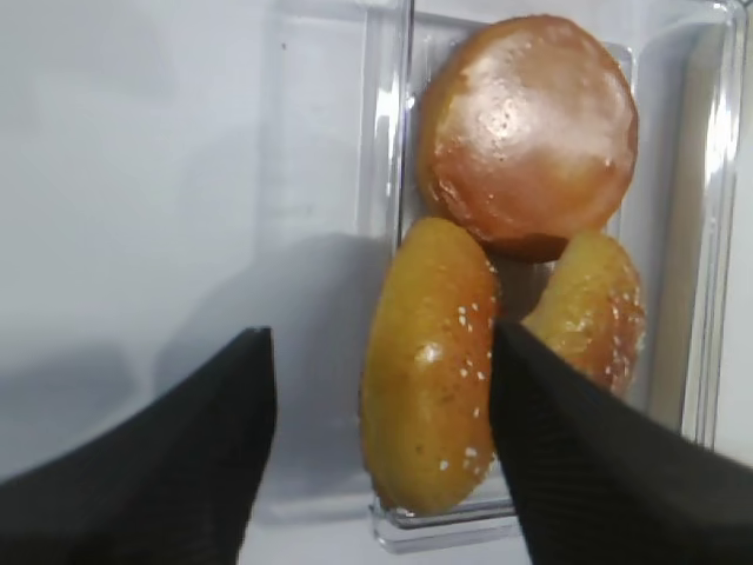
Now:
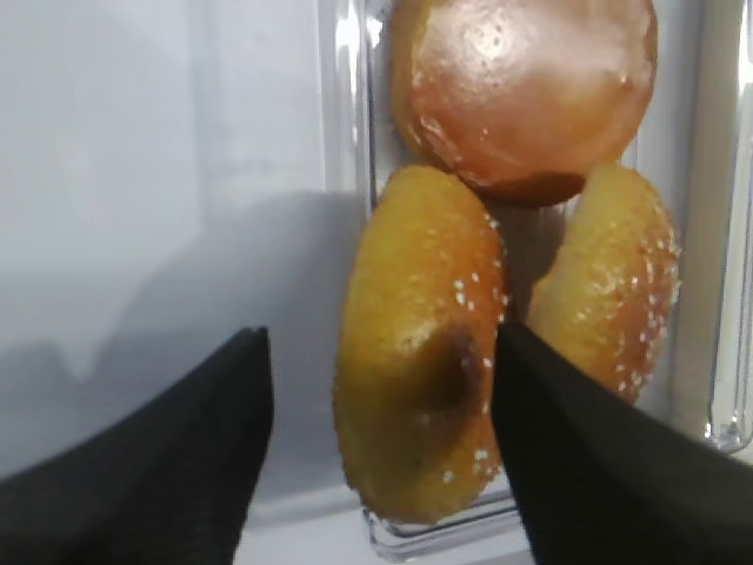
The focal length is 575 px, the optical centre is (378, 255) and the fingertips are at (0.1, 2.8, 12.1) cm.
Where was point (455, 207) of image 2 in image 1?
[463, 252]
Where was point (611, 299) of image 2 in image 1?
[582, 335]
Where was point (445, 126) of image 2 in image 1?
[458, 189]
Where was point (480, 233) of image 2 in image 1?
[481, 274]
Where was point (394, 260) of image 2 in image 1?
[413, 286]
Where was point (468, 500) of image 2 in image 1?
[459, 498]
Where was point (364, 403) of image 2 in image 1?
[382, 395]
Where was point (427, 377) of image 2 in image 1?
[434, 378]
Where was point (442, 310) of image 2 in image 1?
[448, 327]
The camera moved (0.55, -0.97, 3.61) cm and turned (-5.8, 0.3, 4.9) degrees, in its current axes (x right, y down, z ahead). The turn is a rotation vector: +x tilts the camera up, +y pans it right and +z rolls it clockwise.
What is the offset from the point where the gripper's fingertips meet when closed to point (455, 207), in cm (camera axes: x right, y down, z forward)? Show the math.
In image 1: (463, 252)
Lens distortion: small
Without the rotation = (463, 252) rotated by (5.8, -0.3, -4.9) degrees = (457, 186)
Shift in y = 186 - 207 = -21 px
Pixels from centre = 186 - 255 = -69 px
Depth = (focal length * move down - pixels from centre * move ahead) / shift = (575 * (-0.97) - (-69) * 3.61) / (-21) = (-557.75 - (-249.09)) / (-21) = -308.66 / (-21) = 14.7 cm
Right of the camera = (x - centre x) * depth / focal length = (455 - 378) * 14.7 / 575 = 2.0 cm
Down from the camera = (y - centre y) * depth / focal length = (207 - 255) * 14.7 / 575 = -1.2 cm
From the fingertips = (right, down, depth) - fingertips = (2.0, -1.2, 14.7) - (0.1, 2.8, 12.1) = (1.9, -4.0, 2.6) cm
Between the fingers? no
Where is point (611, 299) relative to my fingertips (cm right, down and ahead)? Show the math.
In image 1: (582, 335)
Lens distortion: small
Without the rotation = (582, 335) rotated by (5.8, -0.3, -4.9) degrees = (581, 259)
Shift in y = 259 - 299 = -40 px
Pixels from centre = 259 - 255 = 4 px
Depth = (focal length * move down - pixels from centre * move ahead) / shift = (575 * (-0.97) - 4 * 3.61) / (-40) = (-557.75 - 14.44) / (-40) = -572.19 / (-40) = 14.3 cm
Right of the camera = (x - centre x) * depth / focal length = (611 - 378) * 14.3 / 575 = 5.8 cm
Down from the camera = (y - centre y) * depth / focal length = (299 - 255) * 14.3 / 575 = 1.1 cm
From the fingertips = (right, down, depth) - fingertips = (5.8, 1.1, 14.3) - (0.1, 2.8, 12.1) = (5.7, -1.7, 2.2) cm
Between the fingers? no
